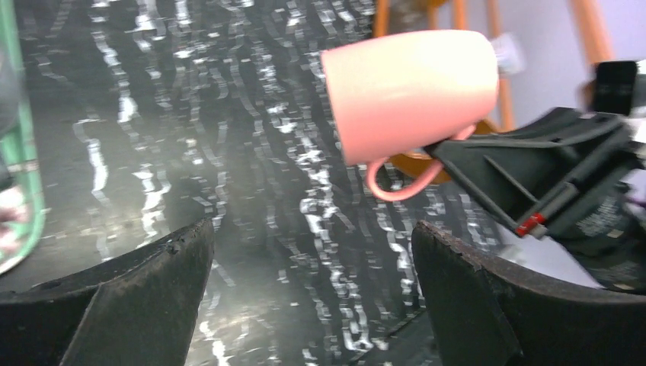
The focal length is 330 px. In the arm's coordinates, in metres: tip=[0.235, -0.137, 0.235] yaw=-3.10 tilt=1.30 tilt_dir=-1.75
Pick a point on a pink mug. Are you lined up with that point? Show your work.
Pink mug: pixel (411, 80)
Where the gripper would land if it went straight down: (171, 266)
Error right in the image ~ 0.057 m
Error up in the image ~ 0.093 m
Image right, in the arm's axes = (cos(yaw), sin(yaw)) = (cos(-3.10), sin(-3.10)) = (-0.999, -0.042)
Image up, in the arm's axes = (-sin(yaw), cos(yaw)) = (0.042, -0.999)
Move = error right * image right + error up * image up = 0.057 * (-0.999, -0.042) + 0.093 * (0.042, -0.999) = (-0.053, -0.095) m
Goal = tip + move = (0.235, -0.137) + (-0.053, -0.095) = (0.182, -0.232) m
Length of the move = sqrt((-0.053)**2 + (-0.095)**2) = 0.109 m
Lined up (within 0.02 m)? 0.109 >= 0.02, so no
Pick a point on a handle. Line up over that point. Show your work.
Handle: pixel (420, 183)
Where the gripper would land if it went straight down: (171, 266)
Error right in the image ~ 0.117 m
Error up in the image ~ 0.052 m
Image right, in the arm's axes = (cos(yaw), sin(yaw)) = (cos(-3.10), sin(-3.10)) = (-0.999, -0.042)
Image up, in the arm's axes = (-sin(yaw), cos(yaw)) = (0.042, -0.999)
Move = error right * image right + error up * image up = 0.117 * (-0.999, -0.042) + 0.052 * (0.042, -0.999) = (-0.115, -0.057) m
Goal = tip + move = (0.235, -0.137) + (-0.115, -0.057) = (0.120, -0.194) m
Length of the move = sqrt((-0.115)**2 + (-0.057)**2) = 0.128 m
Already lined up (within 0.02 m)? 0.128 >= 0.02, so no
